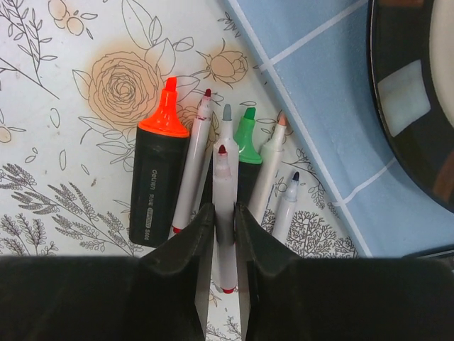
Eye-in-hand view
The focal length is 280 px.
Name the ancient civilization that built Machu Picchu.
The Inca
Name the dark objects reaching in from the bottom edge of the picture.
Gripper fingers
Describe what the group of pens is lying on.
The pens are lying on a white surface with a printed floral pattern.
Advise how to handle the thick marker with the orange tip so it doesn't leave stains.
Hold its barrel, avoid the tip
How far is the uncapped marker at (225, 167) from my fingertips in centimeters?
3.5 cm
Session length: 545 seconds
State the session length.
545 seconds
